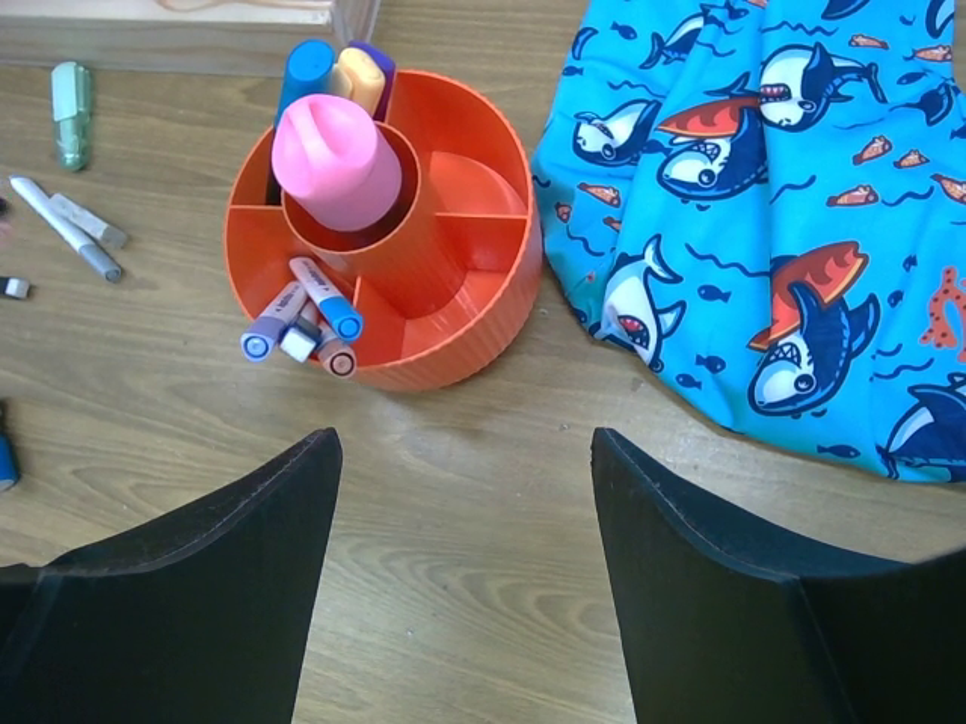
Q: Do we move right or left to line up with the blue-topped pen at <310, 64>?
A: Left
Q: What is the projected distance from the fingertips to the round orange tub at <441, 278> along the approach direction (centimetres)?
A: Roughly 14.6cm
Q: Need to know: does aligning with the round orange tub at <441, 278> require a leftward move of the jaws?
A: Yes
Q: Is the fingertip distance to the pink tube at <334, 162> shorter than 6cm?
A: No
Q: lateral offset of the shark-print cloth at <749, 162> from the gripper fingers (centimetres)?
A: 14.3cm right
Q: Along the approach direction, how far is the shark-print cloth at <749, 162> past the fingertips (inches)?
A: Roughly 7.6in
